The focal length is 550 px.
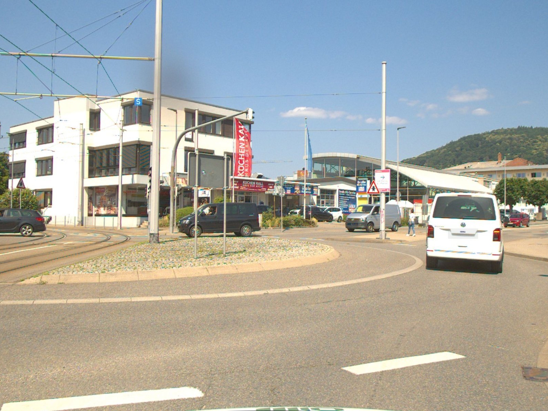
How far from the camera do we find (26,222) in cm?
3026

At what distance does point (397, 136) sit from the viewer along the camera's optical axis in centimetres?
5371

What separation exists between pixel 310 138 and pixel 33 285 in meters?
34.1

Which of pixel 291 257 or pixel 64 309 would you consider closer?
pixel 64 309

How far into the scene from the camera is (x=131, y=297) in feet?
29.8

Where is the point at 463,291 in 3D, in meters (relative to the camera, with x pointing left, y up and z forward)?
(-3.61, -1.56, 10.58)

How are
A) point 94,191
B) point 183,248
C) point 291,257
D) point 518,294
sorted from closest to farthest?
point 518,294, point 291,257, point 183,248, point 94,191

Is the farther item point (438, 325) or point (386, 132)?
point (386, 132)

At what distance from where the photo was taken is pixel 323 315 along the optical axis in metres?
7.92

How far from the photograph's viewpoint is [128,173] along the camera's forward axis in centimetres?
4905

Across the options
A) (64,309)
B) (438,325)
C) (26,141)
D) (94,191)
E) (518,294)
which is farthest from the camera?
(26,141)

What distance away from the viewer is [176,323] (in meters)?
7.16

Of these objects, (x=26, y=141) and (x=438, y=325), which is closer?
(x=438, y=325)

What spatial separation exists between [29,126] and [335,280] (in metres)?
63.0

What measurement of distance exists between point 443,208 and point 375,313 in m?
6.73

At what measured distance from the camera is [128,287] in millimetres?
10284

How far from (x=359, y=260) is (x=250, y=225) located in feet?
58.1

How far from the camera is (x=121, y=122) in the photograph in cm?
4446

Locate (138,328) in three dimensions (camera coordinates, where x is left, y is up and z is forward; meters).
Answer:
(1.69, -1.47, 6.92)

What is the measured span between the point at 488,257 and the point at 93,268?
9335 millimetres

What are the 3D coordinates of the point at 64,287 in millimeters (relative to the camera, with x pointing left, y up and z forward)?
(3883, -1460, 10250)

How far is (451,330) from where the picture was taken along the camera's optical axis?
7.02 m

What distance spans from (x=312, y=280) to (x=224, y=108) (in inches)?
1798
